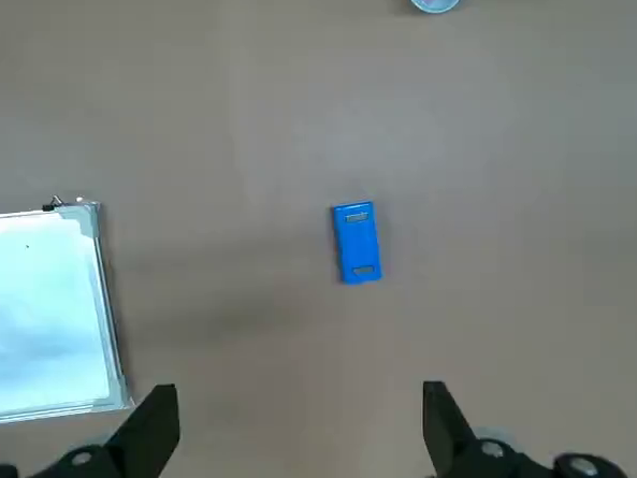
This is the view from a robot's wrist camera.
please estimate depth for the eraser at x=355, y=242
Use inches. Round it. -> It's roughly 22 inches from the lens.
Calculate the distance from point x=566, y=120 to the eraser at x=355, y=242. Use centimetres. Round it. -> ~35 centimetres
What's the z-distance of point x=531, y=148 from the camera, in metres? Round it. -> It's 0.58 metres away.
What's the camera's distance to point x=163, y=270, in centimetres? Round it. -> Close to 59 centimetres.
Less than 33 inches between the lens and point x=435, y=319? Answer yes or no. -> Yes
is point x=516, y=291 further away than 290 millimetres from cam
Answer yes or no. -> Yes
